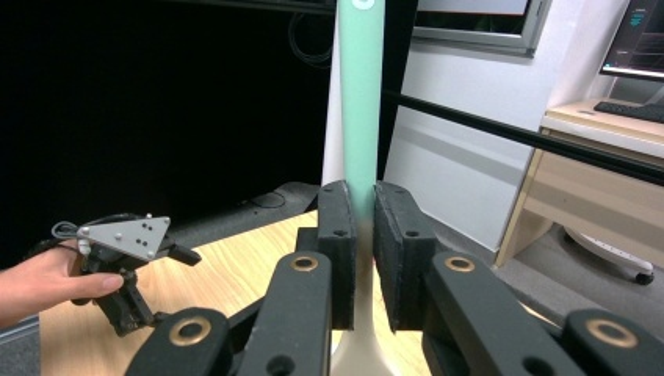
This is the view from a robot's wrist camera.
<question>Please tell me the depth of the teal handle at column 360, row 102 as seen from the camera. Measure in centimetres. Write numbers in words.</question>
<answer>nine centimetres</answer>
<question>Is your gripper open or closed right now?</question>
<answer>Closed on an object</answer>
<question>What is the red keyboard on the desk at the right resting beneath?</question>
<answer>The keyboard is black, beneath a monitor.</answer>
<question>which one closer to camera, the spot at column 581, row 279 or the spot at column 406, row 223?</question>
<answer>the spot at column 406, row 223</answer>
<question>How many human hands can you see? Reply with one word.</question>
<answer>One</answer>
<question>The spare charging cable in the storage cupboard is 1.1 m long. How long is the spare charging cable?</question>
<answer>The spare charging cable is 1.1 m long.</answer>
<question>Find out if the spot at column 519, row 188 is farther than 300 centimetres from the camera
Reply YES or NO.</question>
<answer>NO</answer>
